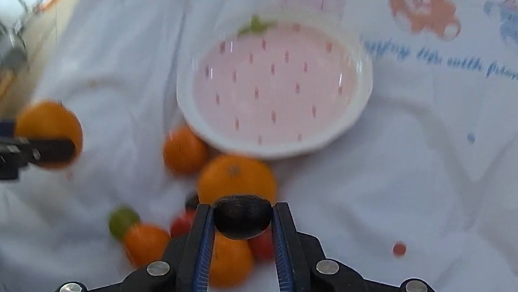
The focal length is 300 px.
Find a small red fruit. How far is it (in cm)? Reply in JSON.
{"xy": [181, 217], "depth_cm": 22.7}
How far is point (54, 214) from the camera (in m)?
0.254
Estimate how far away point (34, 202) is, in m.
0.262
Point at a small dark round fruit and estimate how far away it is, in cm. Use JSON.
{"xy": [242, 217], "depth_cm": 11.6}
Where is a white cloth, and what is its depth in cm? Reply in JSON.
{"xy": [487, 159], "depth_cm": 20.2}
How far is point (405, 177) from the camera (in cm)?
22.0
